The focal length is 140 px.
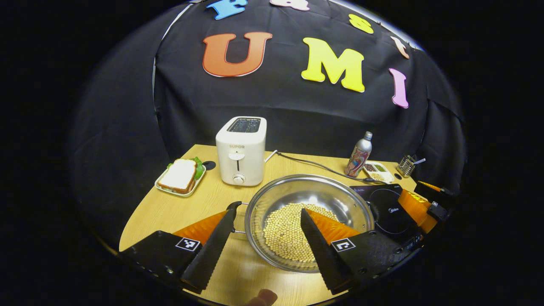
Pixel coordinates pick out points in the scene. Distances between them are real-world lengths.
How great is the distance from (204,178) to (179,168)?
82mm

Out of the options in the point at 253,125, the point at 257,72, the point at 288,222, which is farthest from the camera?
the point at 257,72

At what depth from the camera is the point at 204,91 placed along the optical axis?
48.0 cm

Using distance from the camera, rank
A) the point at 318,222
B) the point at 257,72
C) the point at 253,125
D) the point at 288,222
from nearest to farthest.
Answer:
the point at 318,222
the point at 288,222
the point at 253,125
the point at 257,72

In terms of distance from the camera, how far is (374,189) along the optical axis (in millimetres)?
297

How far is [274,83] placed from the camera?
1.584 ft

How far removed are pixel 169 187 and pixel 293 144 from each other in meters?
0.53

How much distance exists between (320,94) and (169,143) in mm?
782

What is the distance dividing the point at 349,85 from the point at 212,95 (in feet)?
2.03

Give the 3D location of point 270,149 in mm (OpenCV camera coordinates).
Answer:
(0, -30, 636)

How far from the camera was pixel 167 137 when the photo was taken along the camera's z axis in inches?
21.63

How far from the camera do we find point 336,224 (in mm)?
104

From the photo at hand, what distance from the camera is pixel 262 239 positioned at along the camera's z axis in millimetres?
202

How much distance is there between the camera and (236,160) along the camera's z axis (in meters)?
0.30

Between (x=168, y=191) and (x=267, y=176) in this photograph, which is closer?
(x=168, y=191)

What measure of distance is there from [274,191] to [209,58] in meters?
0.64

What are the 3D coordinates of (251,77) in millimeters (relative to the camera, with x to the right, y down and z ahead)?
(-80, -358, 468)

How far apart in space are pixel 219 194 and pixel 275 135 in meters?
0.39

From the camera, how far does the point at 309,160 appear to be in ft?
1.61

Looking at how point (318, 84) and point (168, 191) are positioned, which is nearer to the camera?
point (168, 191)

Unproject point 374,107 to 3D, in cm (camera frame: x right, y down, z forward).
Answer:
(53.6, -28.0, 51.1)

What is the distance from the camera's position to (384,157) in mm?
635

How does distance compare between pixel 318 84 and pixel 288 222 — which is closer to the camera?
pixel 288 222
